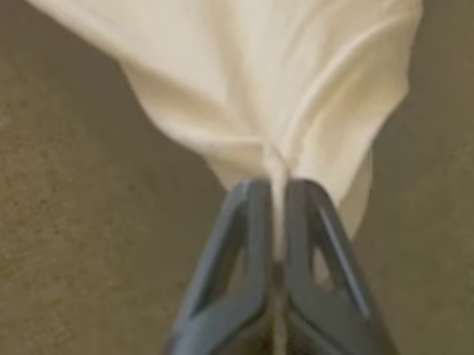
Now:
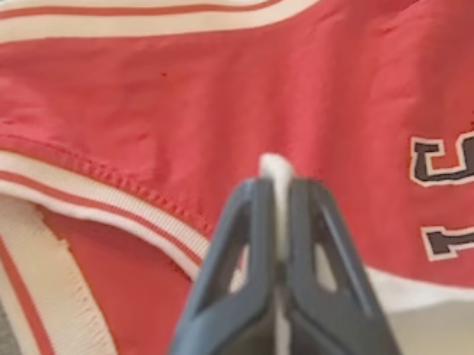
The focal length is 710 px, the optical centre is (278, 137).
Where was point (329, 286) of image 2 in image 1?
on the gripper
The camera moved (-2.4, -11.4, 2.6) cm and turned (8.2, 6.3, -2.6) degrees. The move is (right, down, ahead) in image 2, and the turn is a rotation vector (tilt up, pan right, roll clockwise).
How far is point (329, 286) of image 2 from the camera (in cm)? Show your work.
Match in image 1: it moves with the camera, so can't triangulate
Estimated depth ≈ 8.7 cm
